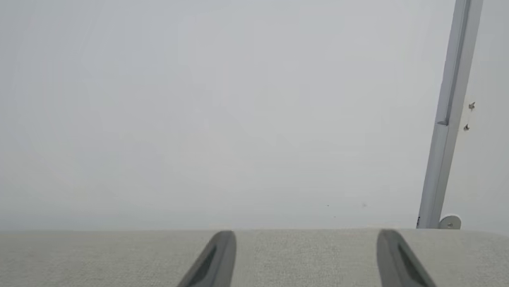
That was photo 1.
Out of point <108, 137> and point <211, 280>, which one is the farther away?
point <108, 137>
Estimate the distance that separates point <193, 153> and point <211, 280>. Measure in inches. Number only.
20.5
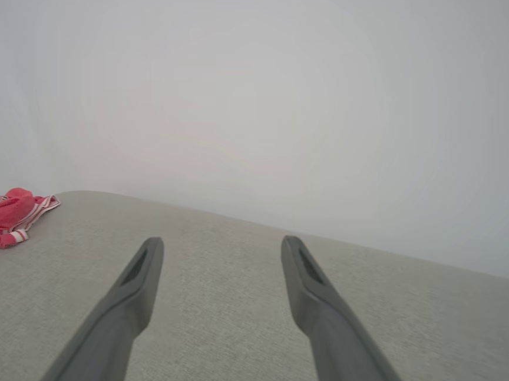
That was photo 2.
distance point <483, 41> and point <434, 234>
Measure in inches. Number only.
11.8
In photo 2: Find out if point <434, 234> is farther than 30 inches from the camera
no
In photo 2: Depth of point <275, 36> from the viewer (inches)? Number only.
19.8
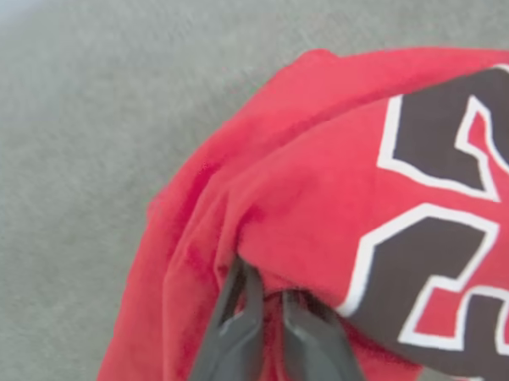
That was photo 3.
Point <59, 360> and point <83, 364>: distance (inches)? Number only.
0.6
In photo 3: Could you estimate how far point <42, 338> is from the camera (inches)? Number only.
9.5
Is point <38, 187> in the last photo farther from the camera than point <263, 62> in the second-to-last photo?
no
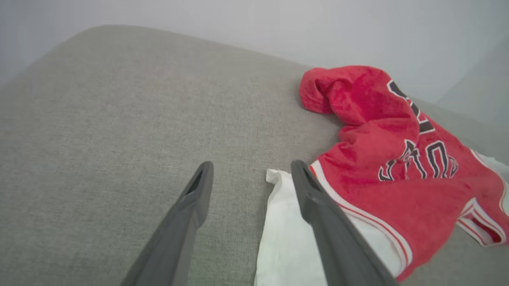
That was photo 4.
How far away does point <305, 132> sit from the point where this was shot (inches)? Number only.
10.0
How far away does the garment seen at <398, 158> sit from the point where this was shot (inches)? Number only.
8.5
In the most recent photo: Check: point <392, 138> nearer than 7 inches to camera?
no
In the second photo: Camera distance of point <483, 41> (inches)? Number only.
16.8
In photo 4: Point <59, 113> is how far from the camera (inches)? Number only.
7.9
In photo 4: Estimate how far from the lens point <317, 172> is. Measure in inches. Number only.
7.9
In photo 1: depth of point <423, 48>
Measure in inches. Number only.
20.1
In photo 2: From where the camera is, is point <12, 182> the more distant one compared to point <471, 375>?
yes
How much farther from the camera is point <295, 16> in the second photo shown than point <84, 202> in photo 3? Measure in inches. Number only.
8.8
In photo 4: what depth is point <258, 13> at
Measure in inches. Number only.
18.6
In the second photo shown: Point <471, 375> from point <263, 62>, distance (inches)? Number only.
19.3
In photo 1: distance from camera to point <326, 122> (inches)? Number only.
22.1
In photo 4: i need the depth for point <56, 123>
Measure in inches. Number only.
7.6
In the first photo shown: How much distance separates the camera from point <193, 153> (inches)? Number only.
23.5
